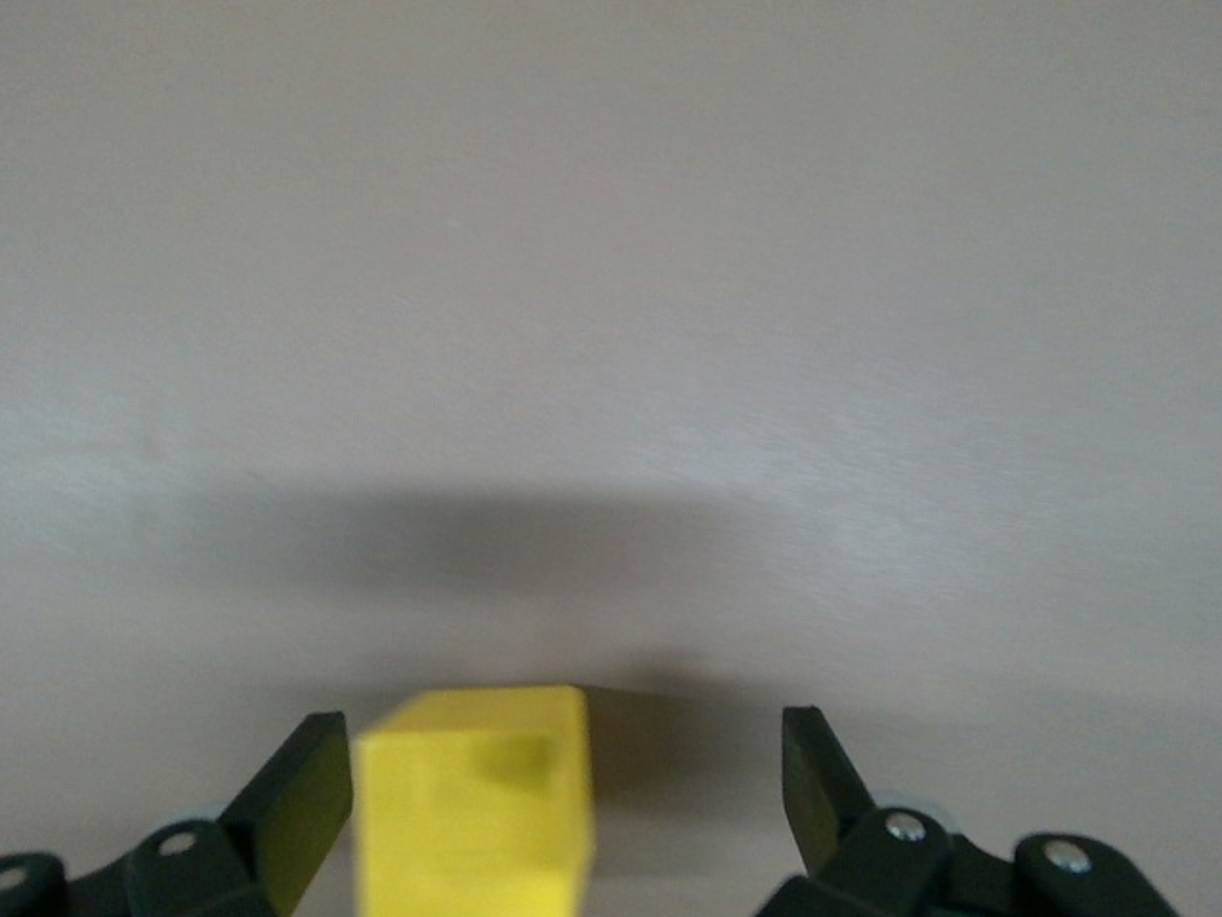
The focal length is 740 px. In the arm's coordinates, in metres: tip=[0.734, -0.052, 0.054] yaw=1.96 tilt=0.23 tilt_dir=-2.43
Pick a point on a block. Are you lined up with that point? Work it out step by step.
Block: at (472, 778)
Going straight down, the gripper lands at: (593, 679)
Offset right in the picture ≈ -0.025 m
Offset up in the picture ≈ -0.014 m
Picture right, in the arm's axes = (cos(yaw), sin(yaw)) = (cos(1.96), sin(1.96)) = (-0.379, 0.925)
Picture up, in the arm's axes = (-sin(yaw), cos(yaw)) = (-0.925, -0.379)
Move = offset right · picture right + offset up · picture up = -0.025 · (-0.379, 0.925) + (-0.014) · (-0.925, -0.379) = (0.022, -0.018) m
Target = tip + move = (0.734, -0.052) + (0.022, -0.018) = (0.756, -0.070) m
Distance to move = √(0.022² + (-0.018)²) = 0.028 m
Lined up (within 0.02 m)? 0.028 ≥ 0.02, so no
